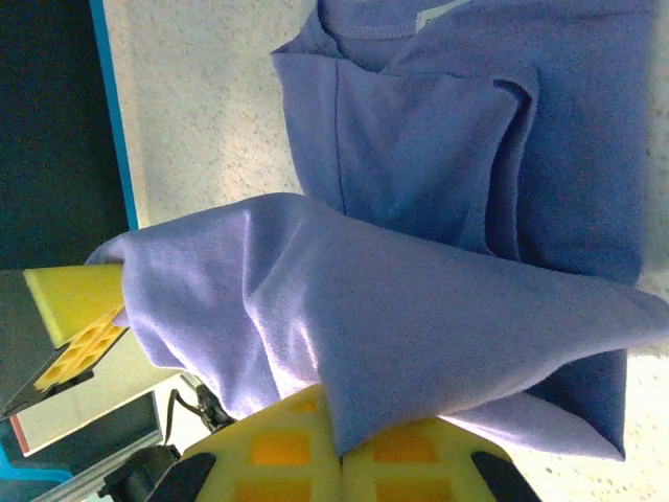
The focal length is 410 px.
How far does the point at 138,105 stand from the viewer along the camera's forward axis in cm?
47.2

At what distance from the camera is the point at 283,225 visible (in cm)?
14.3

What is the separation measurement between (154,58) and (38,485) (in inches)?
26.47

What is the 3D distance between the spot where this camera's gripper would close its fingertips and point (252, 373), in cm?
5.4

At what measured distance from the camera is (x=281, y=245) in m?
0.138

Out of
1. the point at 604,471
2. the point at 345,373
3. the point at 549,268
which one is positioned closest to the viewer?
the point at 345,373

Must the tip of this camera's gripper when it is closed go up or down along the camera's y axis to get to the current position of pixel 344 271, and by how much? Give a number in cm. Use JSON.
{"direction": "up", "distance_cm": 3.0}

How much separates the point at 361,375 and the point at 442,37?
17.3 cm

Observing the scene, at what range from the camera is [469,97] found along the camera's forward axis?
18.8 cm

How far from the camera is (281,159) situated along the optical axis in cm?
31.6

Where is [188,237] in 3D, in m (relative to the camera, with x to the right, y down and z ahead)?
(-0.055, -0.006, 0.151)

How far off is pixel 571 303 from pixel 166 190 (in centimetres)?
45.5

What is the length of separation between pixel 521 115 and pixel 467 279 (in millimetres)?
97

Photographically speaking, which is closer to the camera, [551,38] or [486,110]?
[551,38]

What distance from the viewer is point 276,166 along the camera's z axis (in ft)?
1.061

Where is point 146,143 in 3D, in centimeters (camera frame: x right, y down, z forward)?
(-22.6, -13.3, 48.5)

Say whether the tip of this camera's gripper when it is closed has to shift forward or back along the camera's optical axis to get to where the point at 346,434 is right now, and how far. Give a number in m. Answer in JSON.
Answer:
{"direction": "back", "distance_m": 0.025}

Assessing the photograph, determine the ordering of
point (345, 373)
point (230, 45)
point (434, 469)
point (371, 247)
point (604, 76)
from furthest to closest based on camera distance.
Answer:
point (230, 45) → point (604, 76) → point (371, 247) → point (345, 373) → point (434, 469)

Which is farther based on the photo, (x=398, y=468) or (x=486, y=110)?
(x=486, y=110)

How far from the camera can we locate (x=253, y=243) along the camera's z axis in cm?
13.8

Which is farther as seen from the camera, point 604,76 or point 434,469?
point 604,76

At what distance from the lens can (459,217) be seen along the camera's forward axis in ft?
0.659

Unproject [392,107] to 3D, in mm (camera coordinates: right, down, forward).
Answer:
(31, -80, 222)

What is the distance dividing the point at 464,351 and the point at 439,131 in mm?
138

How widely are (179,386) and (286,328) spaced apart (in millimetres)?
611

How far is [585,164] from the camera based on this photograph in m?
0.165

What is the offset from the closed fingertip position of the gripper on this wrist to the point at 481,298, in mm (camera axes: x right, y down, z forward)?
(39, -23, 20)
